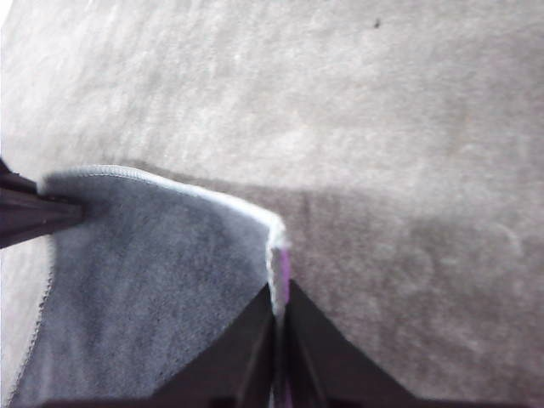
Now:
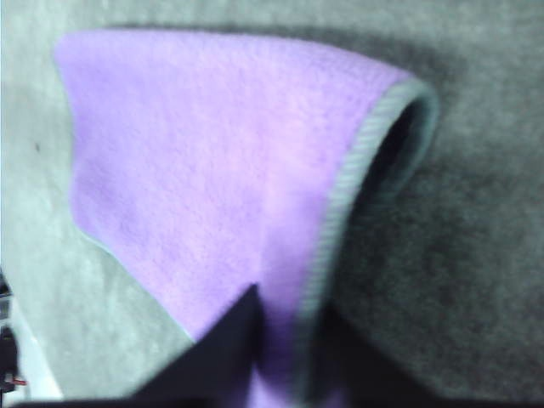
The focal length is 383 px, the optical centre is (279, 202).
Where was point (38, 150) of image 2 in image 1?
out of view
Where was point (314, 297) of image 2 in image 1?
moved
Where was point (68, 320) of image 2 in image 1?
out of view
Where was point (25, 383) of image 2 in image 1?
out of view
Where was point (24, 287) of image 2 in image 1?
out of view
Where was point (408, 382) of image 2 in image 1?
on the gripper
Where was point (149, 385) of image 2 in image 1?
on the gripper
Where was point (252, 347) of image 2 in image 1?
on the gripper
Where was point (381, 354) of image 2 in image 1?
on the gripper
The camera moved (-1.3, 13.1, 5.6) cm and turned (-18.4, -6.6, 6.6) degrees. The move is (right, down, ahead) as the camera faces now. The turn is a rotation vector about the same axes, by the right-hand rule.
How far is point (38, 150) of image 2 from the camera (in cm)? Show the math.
In image 1: out of view, so can't triangulate
Depth ≈ 35.2 cm
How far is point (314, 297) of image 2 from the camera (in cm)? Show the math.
In image 1: it moved, so can't triangulate
Depth ≈ 9.4 cm
